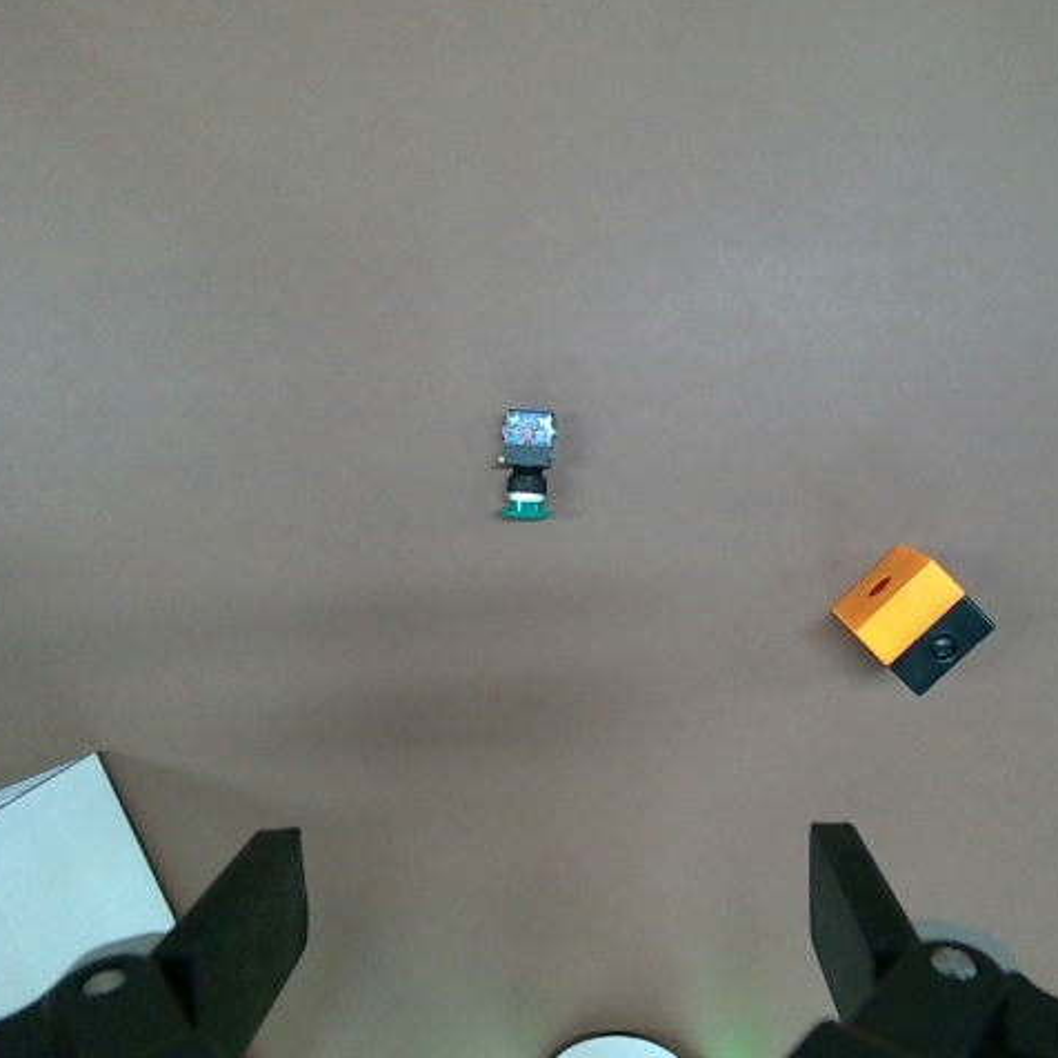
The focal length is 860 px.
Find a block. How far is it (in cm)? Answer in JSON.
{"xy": [907, 607], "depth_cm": 57.5}
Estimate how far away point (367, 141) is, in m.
0.623
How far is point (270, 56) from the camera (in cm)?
61.7
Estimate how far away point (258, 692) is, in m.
0.678
